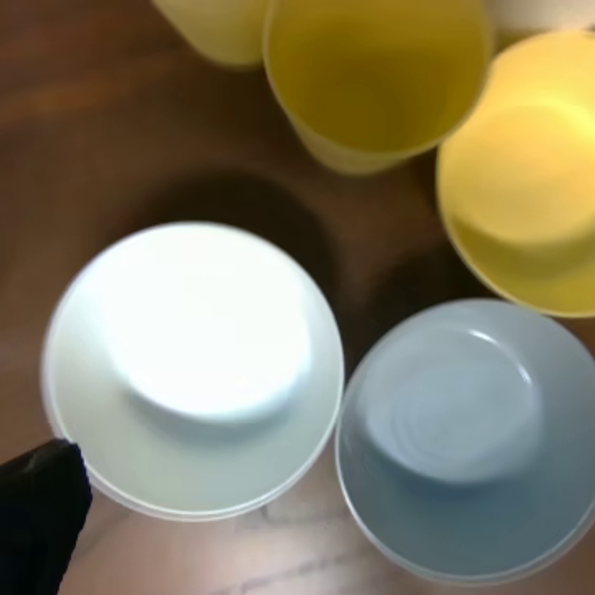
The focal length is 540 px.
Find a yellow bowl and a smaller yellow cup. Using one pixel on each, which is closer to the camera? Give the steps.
Yellow bowl: at (577, 174), depth ≈ 26.6 cm
Smaller yellow cup: at (397, 38), depth ≈ 19.5 cm
Comparison: 19.5 < 26.6
Closer: smaller yellow cup
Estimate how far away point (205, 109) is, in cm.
25.4
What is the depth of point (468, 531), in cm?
25.4
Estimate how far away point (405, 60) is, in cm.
20.0
